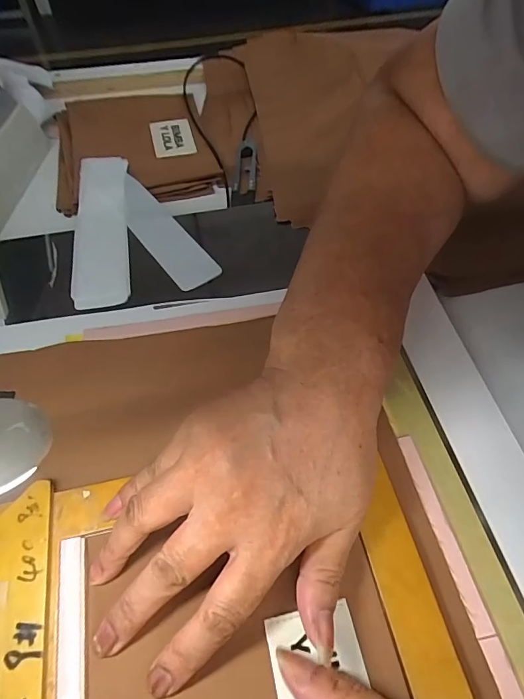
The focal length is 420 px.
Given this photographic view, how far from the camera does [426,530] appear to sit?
22.5cm

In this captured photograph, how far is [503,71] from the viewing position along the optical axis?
209mm

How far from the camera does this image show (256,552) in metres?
0.184

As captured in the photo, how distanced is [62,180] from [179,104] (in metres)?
0.172

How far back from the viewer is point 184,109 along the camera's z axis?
1.497 ft

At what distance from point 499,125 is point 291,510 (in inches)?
8.72

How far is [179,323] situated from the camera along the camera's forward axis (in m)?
0.298

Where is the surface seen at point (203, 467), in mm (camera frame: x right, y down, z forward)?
(-26, 52, 187)

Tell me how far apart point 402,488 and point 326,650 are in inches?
3.62

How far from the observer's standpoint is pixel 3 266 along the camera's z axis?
549 mm

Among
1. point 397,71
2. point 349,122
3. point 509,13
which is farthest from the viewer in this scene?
point 349,122

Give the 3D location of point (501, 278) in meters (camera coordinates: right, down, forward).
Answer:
(0.198, -0.058, 0.350)

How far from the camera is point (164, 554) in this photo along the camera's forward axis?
0.625ft

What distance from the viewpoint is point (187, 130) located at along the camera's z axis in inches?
17.15

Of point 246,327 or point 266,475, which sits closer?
point 266,475

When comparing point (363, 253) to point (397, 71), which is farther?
point (397, 71)

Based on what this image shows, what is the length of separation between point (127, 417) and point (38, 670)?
0.406 ft

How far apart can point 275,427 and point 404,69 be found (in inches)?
9.13

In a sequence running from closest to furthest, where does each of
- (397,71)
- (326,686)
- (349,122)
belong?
(326,686) → (397,71) → (349,122)

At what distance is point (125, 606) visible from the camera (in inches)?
7.53

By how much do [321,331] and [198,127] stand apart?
0.339 meters

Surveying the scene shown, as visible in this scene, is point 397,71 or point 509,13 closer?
point 509,13

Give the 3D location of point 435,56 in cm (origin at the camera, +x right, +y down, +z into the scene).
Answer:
(9.7, -16.3, 23.6)
